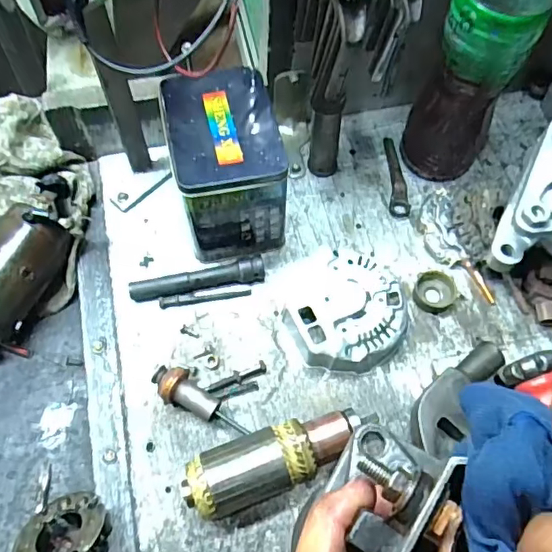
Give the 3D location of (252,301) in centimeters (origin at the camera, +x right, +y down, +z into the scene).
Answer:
(-2.3, 2.4, 52.1)

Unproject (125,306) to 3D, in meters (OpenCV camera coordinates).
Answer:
(-0.144, 0.029, 0.516)

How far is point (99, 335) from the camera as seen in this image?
509 mm

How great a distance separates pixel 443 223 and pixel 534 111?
0.716ft

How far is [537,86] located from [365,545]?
0.625m

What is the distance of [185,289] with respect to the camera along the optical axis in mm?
512

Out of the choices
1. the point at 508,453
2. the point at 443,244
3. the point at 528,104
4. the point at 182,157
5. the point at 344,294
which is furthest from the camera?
the point at 528,104

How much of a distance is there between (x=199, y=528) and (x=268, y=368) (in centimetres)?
14.2

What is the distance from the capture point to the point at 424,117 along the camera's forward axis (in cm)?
53.8

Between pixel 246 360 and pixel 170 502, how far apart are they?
0.133 m

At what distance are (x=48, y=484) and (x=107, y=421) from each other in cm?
7.4

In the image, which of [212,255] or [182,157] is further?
[212,255]

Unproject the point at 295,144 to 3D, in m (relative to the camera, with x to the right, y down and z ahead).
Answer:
(0.022, -0.148, 0.607)

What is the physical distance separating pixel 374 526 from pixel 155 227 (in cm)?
42.8

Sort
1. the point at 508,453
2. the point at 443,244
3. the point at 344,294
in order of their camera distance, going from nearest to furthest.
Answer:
the point at 508,453 < the point at 344,294 < the point at 443,244

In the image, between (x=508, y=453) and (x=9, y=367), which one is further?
(x=9, y=367)

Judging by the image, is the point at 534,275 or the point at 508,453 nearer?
the point at 508,453

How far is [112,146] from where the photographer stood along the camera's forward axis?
597 mm

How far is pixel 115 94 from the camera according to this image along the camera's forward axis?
1.579ft

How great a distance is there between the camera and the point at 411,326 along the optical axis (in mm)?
511

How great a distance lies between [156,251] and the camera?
54.7cm

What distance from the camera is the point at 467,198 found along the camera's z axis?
1.712ft

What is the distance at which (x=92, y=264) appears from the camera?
544 mm
